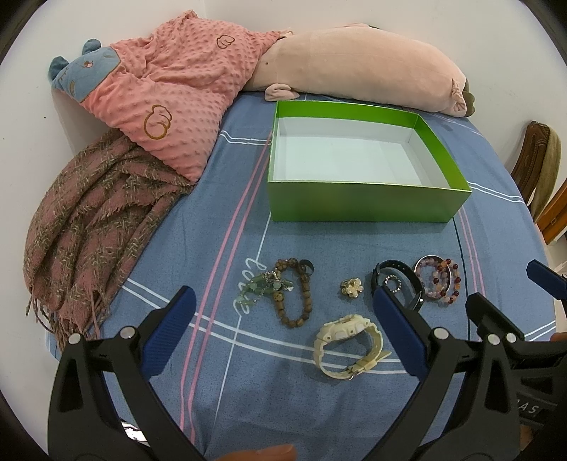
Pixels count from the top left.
The z-distance from the camera to the spot at (346,277) is 236 millimetres.
As far as I can tell, the spot at (182,66) is 325 millimetres from the camera.
The spot at (119,321) is at a depth of 203 millimetres.
The spot at (116,142) has a depth from the camera of 240 millimetres.
As the crow flies, the spot at (119,321) to the spot at (390,396) is 331 millimetres.
